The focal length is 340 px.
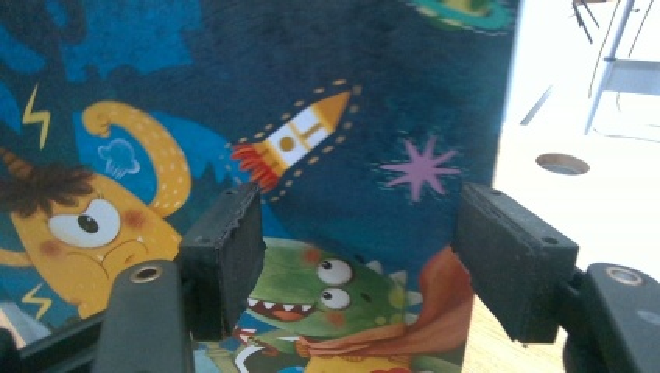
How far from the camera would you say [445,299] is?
12.1cm

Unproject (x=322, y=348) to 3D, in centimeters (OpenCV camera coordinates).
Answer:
(-0.3, 7.0, 14.4)

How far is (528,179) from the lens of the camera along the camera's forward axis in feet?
1.12

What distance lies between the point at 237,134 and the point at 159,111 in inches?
1.23

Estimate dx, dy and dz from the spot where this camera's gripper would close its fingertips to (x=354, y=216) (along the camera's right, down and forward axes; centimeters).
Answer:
(0.0, 0.4, 0.6)

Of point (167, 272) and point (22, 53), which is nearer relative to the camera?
point (167, 272)

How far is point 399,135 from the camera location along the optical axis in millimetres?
107

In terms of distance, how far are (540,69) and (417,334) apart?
2150mm

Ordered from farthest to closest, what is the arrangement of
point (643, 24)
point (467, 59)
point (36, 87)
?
point (643, 24)
point (36, 87)
point (467, 59)

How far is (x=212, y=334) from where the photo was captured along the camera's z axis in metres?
0.07

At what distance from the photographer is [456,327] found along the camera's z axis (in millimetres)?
126

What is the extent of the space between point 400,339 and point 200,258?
3.94 inches

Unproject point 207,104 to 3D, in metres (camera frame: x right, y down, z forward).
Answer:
(-0.042, -0.028, 0.117)

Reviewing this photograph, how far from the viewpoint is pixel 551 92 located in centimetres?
206.3

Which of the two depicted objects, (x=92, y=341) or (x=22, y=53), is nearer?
(x=92, y=341)

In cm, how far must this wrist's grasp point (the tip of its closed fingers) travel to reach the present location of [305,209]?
1.9

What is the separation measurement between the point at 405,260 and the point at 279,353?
74mm

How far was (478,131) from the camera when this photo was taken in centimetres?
10.3

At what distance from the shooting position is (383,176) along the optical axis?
0.367ft

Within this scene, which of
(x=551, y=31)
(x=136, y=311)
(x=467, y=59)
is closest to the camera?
(x=136, y=311)

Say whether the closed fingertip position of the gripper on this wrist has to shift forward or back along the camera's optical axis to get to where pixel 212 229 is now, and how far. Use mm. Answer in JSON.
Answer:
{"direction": "back", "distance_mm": 40}

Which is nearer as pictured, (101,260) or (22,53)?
(22,53)

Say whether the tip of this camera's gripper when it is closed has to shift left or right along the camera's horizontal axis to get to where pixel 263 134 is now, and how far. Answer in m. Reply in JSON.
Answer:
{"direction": "left", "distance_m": 0.031}

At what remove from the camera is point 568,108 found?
1895mm

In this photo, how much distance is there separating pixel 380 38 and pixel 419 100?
21 millimetres

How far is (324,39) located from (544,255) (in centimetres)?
8.0

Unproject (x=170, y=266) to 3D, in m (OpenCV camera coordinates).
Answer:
(-0.031, 0.016, 0.065)
